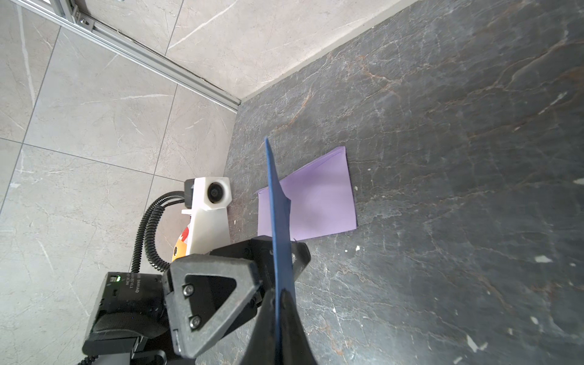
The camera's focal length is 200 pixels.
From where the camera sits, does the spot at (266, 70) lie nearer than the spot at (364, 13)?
no
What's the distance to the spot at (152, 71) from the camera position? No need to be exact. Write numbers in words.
twenty-two inches
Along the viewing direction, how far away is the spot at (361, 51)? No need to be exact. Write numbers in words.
twelve inches
